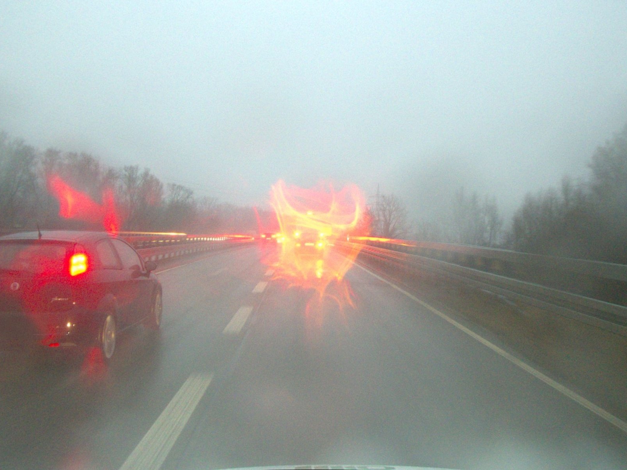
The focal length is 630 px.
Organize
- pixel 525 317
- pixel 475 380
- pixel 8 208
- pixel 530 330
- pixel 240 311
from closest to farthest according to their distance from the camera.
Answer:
pixel 8 208 → pixel 475 380 → pixel 530 330 → pixel 525 317 → pixel 240 311

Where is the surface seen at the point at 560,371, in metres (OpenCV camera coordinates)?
(2.82, 1.48, 7.21)

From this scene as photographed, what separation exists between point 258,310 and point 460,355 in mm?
4615

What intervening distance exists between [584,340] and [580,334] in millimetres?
359

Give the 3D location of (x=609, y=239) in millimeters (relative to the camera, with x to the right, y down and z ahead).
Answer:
(6497, 97, 13911)

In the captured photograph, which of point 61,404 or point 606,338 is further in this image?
point 606,338

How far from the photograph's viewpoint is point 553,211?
615 inches

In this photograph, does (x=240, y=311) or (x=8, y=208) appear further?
(x=240, y=311)

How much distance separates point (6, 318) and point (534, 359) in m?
6.02

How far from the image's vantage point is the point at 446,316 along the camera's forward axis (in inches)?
466

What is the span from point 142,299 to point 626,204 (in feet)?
34.0

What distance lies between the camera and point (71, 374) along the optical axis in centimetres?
588

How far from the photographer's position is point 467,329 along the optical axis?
1034 centimetres

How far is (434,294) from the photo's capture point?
14.6 meters

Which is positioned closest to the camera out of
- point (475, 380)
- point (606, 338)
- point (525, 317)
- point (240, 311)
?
point (475, 380)

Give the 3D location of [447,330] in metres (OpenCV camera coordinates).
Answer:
(2.09, 1.42, 9.89)

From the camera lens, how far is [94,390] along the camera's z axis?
591cm

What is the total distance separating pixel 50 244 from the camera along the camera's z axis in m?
5.94

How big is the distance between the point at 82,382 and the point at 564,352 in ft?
19.1

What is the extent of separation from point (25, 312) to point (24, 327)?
0.13 meters

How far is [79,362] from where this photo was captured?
20.1 ft

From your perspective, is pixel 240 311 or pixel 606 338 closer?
pixel 606 338

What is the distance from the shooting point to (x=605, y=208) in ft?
48.3
